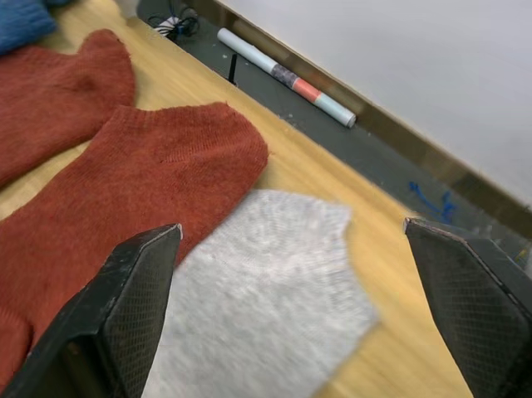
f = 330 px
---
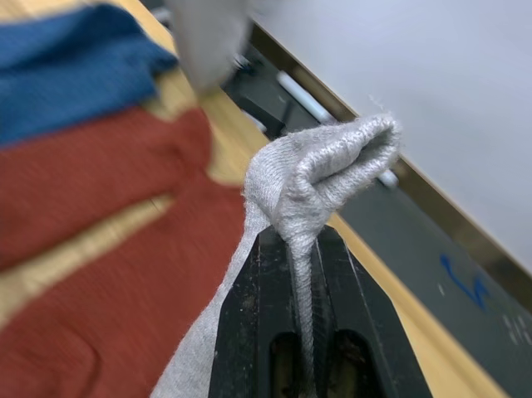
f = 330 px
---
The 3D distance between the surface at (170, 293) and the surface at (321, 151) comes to 5.5 inches.
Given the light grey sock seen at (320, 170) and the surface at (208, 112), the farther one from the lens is the surface at (208, 112).
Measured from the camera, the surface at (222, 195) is 8.9 inches away.
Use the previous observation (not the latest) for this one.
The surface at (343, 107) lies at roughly 42.1 inches from the camera.
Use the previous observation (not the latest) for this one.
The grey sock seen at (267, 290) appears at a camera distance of 6.2 inches.
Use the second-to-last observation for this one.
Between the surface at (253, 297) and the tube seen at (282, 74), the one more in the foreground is the surface at (253, 297).
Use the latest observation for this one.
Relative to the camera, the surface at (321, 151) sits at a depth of 3.1 inches.
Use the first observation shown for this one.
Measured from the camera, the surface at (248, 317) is 5.9 inches away.
